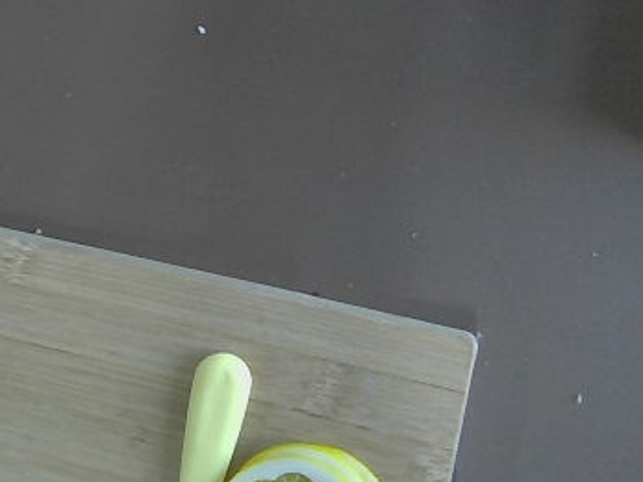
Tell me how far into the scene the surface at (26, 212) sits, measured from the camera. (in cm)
35.8 cm
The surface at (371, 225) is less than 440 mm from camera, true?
yes
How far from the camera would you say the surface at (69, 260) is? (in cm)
34.1 cm
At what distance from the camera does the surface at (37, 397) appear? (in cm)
34.6 cm
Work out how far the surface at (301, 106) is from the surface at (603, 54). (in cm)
11.7 cm
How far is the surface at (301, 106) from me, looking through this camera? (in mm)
344 mm
